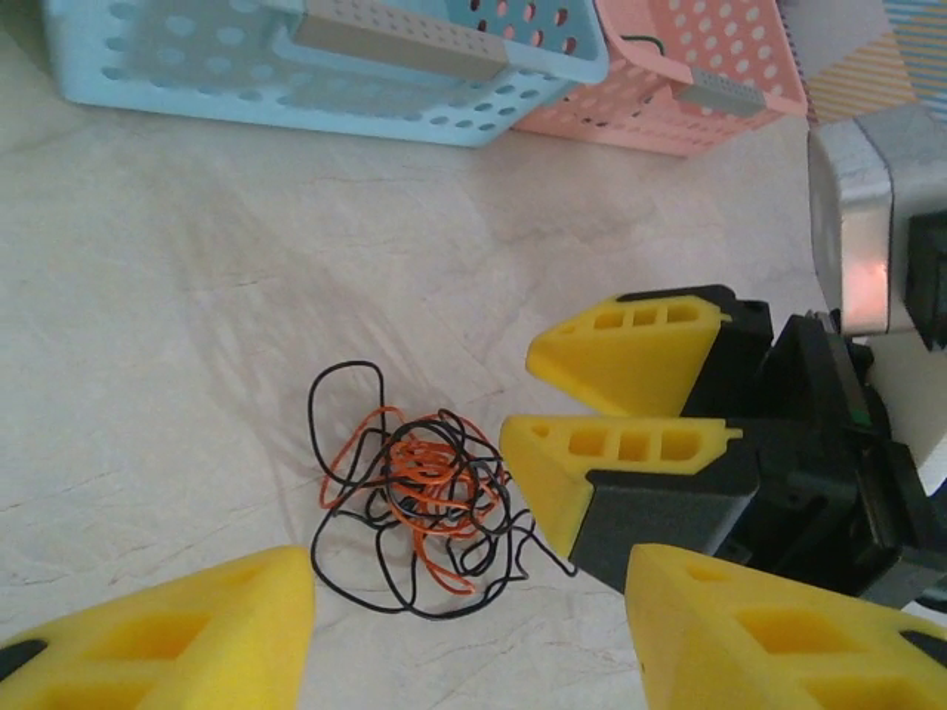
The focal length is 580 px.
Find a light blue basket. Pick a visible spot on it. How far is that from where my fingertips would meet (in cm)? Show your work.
Where the fingertips would meet: pixel (470, 576), depth ≈ 9.3 cm
Light blue basket: pixel (471, 95), depth ≈ 25.0 cm
Ahead = object depth - fingertip depth = 25.0 - 9.3 = 15.7 cm
Right of the fingertips ≈ 0.2 cm
Down from the fingertips ≈ -14.8 cm
Distance = √(ahead² + right² + down²) = √(15.7² + 0.2² + (-14.8)²) = 21.6 cm
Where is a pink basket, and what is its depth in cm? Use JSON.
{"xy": [645, 107], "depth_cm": 32.9}
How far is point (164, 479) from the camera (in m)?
0.192
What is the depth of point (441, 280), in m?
0.277
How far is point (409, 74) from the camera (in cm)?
22.1
